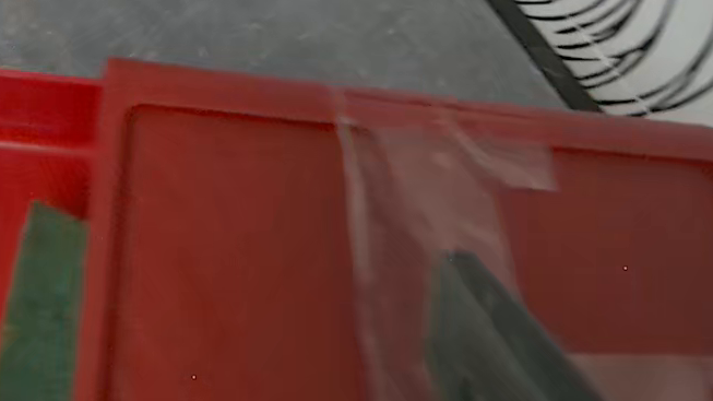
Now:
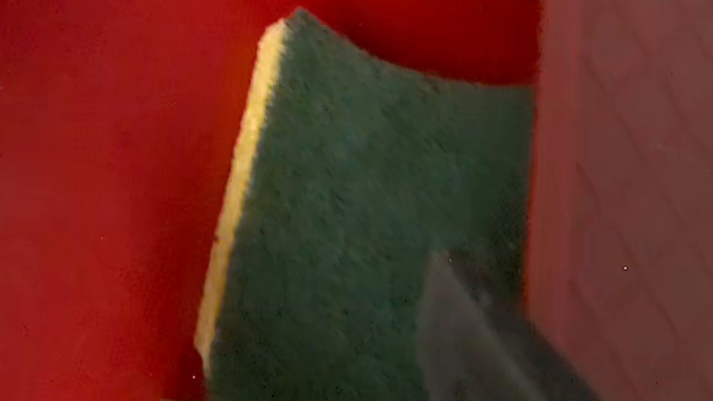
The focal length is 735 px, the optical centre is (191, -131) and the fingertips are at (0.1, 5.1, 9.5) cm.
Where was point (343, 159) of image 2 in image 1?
[63, 292]
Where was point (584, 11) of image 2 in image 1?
[120, 161]
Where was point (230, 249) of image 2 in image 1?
out of view
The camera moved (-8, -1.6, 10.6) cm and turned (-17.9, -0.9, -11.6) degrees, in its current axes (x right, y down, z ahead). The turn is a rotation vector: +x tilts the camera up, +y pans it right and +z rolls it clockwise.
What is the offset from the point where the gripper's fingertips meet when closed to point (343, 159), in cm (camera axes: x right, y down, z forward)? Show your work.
Match in image 1: (63, 292)
Lens distortion: small
Without the rotation = (63, 292) rotated by (17.9, 0.9, 11.6) degrees = (37, -2)
Disparity in x = 37 - 343 = -306 px
Pixels from centre = 37 - 191 = -154 px
Depth = (focal length × move right - pixels from centre × move ahead) / disparity = (735 × (-8) - (-154) × 10.6) / (-306) = (-5880 - (-1632.4)) / (-306) = -4247.6 / (-306) = 13.9 cm
Right of the camera ≈ 2.9 cm
Down from the camera ≈ 5.1 cm
From the fingertips = (right, down, depth) - fingertips = (2.9, 5.1, 13.9) - (0.1, 5.1, 9.5) = (2.8, 0.0, 4.4) cm
If I closed now, would that point be between the fingertips? no
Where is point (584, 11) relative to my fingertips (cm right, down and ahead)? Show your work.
Match in image 1: (120, 161)
Lens distortion: small
Without the rotation = (120, 161) rotated by (17.9, 0.9, 11.6) degrees = (105, -99)
Disparity in x = 105 - 584 = -479 px
Pixels from centre = 105 - 191 = -86 px
Depth = (focal length × move right - pixels from centre × move ahead) / disparity = (735 × (-8) - (-86) × 10.6) / (-479) = (-5880 - (-911.6)) / (-479) = -4968.4 / (-479) = 10.4 cm
Right of the camera = (x - centre x) × depth / focal length = (584 - 191) × 10.4 / 735 = 5.6 cm
Down from the camera = (y - centre y) × depth / focal length = (11 - (-131)) × 10.4 / 735 = 2.0 cm
From the fingertips = (right, down, depth) - fingertips = (5.6, 2.0, 10.4) - (0.1, 5.1, 9.5) = (5.5, -3.1, 0.9) cm
If I closed now, would that point be between the fingertips? no
